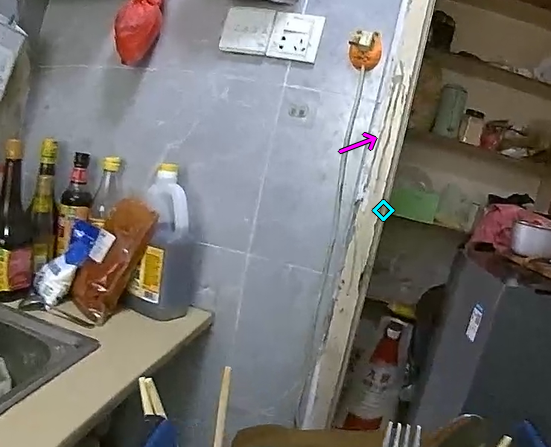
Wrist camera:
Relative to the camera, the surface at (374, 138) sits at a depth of 73 centimeters.
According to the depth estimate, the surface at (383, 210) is 78 centimeters from the camera.
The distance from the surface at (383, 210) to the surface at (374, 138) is 13 centimeters.
